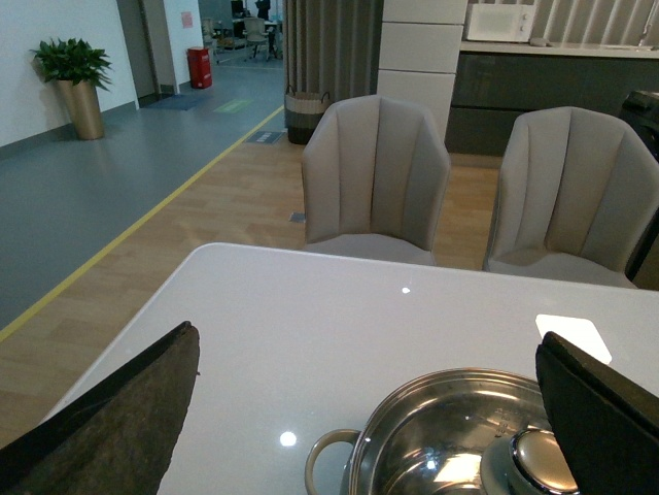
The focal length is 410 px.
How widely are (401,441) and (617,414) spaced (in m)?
0.31

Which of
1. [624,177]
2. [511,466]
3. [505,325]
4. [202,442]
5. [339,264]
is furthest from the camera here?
[624,177]

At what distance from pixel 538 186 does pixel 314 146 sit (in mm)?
723

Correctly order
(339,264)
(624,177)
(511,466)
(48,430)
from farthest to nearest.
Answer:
1. (624,177)
2. (339,264)
3. (511,466)
4. (48,430)

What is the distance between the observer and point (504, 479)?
261 mm

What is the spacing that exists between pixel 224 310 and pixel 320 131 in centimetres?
84.2

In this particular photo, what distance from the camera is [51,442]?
6.1cm

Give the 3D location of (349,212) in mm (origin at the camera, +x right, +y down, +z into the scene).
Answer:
(76, -147, 1496)

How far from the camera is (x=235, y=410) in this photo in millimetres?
516

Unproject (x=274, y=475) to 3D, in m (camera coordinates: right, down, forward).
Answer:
(-0.059, 0.242, 0.446)

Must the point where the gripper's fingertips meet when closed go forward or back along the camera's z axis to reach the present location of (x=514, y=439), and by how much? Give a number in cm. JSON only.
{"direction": "forward", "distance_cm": 16.8}

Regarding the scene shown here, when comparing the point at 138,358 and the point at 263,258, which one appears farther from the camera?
the point at 263,258

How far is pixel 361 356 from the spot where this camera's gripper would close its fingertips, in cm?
51.9

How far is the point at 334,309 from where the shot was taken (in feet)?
2.27

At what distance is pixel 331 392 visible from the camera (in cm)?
54.6

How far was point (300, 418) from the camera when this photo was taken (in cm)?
51.0

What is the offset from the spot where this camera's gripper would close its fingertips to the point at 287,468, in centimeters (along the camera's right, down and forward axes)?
(-5.4, 21.7, 35.2)

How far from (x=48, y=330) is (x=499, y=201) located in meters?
1.88

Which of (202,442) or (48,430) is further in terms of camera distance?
(202,442)

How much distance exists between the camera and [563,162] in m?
1.29

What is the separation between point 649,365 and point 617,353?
4.0 centimetres

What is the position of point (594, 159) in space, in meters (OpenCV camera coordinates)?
(0.819, -0.290, 1.254)

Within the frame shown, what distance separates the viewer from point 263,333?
64.0 cm

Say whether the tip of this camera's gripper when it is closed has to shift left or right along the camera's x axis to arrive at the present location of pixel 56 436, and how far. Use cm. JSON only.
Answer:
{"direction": "left", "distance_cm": 5.1}

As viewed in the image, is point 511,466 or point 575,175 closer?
point 511,466

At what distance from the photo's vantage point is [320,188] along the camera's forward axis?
1395 mm
